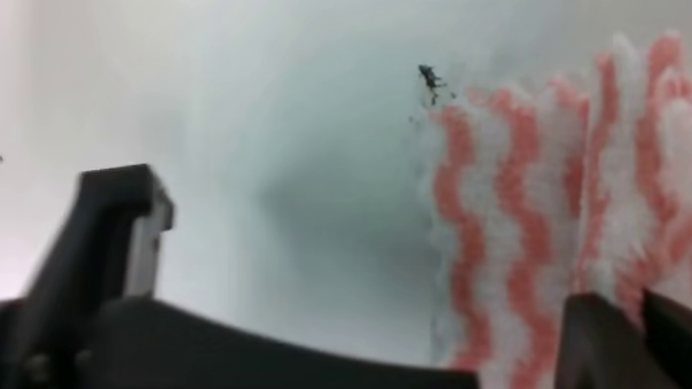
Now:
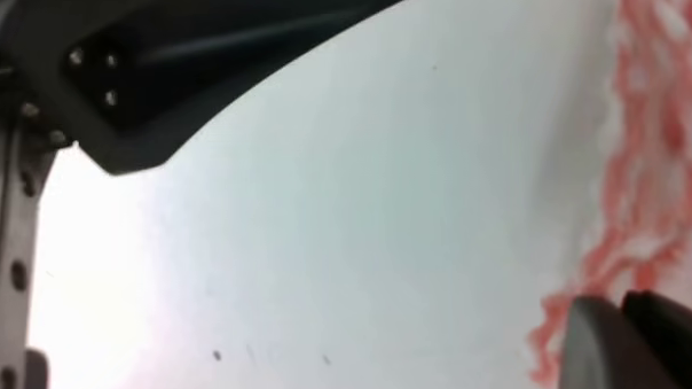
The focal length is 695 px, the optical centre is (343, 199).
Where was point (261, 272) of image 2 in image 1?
out of view
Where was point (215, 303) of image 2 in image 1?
out of view
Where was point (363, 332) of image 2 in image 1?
out of view
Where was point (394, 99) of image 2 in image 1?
[275, 314]
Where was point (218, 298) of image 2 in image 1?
out of view
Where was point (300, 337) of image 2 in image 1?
out of view
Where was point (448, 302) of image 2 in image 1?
out of view
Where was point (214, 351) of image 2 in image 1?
out of view
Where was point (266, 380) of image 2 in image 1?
out of view
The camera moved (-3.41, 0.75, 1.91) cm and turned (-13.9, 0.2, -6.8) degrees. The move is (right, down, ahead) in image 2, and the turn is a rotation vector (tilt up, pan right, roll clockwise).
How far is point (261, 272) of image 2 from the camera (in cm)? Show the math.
In image 1: out of view, so can't triangulate
Depth by eye ≈ 21.9 cm
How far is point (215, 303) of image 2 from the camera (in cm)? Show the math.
In image 1: out of view, so can't triangulate
Depth by eye ≈ 23.3 cm
